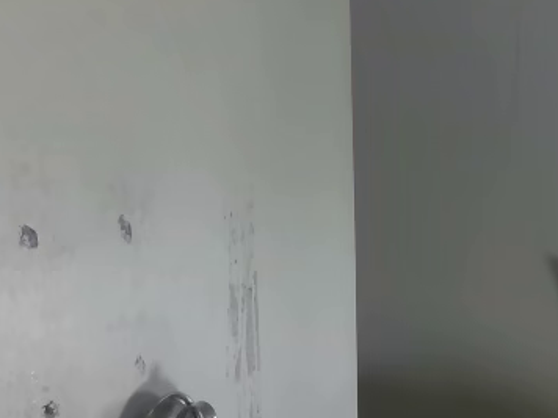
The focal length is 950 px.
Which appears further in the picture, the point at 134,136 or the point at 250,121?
the point at 250,121

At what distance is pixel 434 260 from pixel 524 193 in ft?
0.484

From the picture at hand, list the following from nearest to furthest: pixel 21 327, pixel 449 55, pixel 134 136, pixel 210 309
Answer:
1. pixel 21 327
2. pixel 134 136
3. pixel 210 309
4. pixel 449 55

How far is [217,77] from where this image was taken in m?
0.539

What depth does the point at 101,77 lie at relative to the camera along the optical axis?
0.418 meters

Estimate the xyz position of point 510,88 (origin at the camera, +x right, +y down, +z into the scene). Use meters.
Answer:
(0.291, -0.152, 1.219)

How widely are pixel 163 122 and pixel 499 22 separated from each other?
2.697 ft

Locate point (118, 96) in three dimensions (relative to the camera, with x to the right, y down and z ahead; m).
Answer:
(-0.073, -0.051, 0.433)

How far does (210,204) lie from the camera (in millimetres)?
533

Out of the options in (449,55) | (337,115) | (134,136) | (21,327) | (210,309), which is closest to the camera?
(21,327)

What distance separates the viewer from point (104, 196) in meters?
0.421

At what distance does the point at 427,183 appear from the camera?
1.273 metres

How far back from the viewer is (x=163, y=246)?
477 mm

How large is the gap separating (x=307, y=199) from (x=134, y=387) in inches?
11.13

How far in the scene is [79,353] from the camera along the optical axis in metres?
0.402

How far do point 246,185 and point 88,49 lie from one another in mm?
193

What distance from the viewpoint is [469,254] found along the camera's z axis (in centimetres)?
128.3

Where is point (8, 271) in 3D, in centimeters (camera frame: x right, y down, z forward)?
(-10.1, 2.3, 35.3)

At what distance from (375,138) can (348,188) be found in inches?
18.84

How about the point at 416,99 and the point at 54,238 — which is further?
the point at 416,99

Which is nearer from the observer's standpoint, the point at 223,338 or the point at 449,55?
the point at 223,338

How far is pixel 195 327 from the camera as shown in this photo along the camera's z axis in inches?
20.23

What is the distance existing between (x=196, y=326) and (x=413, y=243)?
0.813 m
